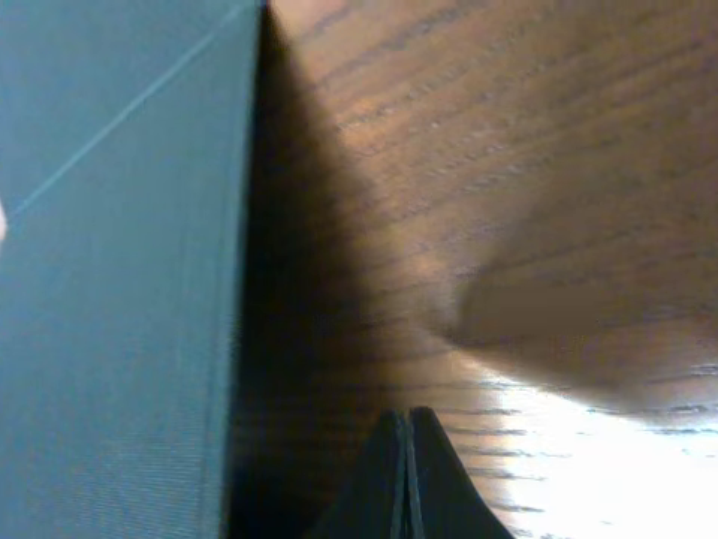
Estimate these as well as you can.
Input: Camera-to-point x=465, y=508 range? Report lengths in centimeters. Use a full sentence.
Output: Point x=465, y=508 sits 6.1 cm from the camera.
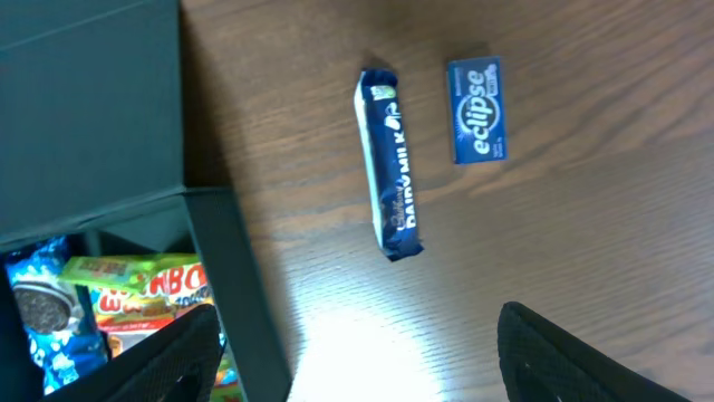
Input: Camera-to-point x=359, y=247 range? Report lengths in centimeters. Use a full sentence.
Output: Point x=359, y=247 sits 30.3 cm from the camera.
